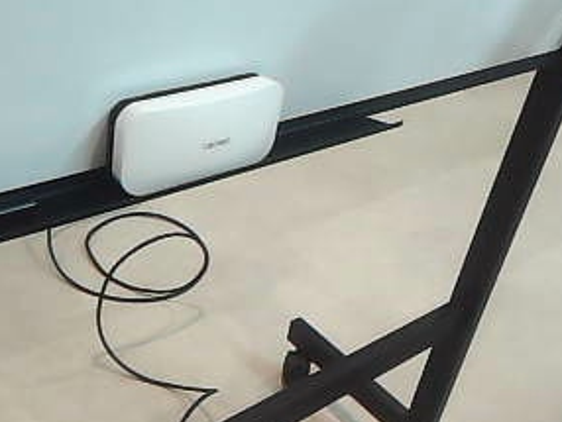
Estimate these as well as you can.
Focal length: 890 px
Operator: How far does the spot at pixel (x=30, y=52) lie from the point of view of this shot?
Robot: 49.0 cm
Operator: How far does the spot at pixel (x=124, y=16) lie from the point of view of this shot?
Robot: 52.2 cm
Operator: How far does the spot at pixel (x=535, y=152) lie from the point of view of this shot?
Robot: 98.9 cm
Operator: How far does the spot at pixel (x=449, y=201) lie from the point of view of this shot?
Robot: 198.4 cm
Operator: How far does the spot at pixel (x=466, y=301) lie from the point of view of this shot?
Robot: 110.7 cm
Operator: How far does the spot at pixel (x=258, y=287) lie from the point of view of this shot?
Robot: 160.7 cm
